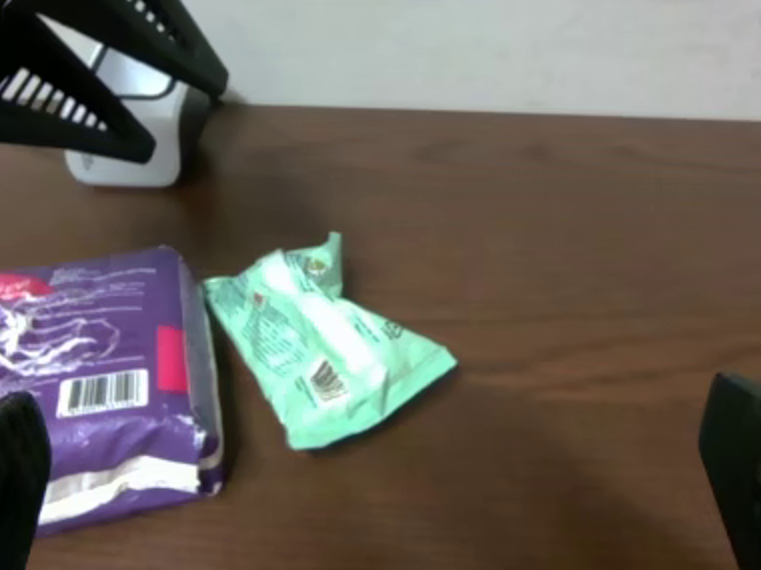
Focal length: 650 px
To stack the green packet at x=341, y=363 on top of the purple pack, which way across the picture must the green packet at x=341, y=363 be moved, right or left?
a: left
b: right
a
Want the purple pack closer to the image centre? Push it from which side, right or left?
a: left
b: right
a
